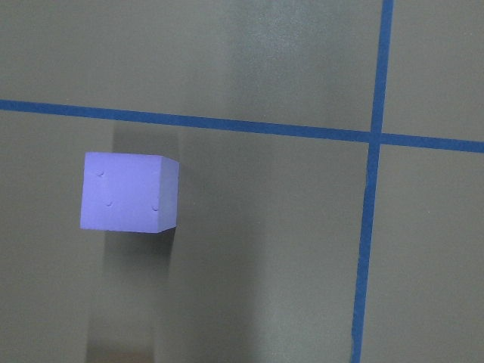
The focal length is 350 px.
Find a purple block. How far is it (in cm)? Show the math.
Location: (130, 190)
Endpoints: (83, 190), (177, 195)
Apparent size = sqrt((177 - 83)**2 + (195 - 190)**2) = 94 px
True size ~ 7.9 cm
Depth = focal length * true size / apparent size = 350 * 7.9 / 94 = 29.4 cm
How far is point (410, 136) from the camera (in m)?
0.322
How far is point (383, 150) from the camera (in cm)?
32.3
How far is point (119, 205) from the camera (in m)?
0.271
